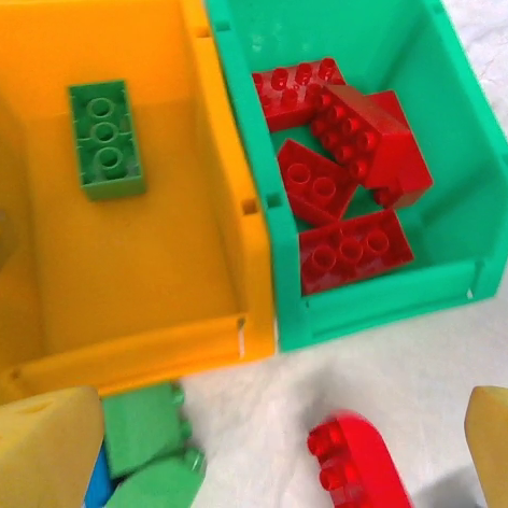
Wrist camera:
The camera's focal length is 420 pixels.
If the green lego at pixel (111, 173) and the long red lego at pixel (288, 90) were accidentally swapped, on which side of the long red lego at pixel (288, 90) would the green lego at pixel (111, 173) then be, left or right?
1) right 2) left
1

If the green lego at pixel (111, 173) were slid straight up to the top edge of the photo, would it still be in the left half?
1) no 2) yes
2

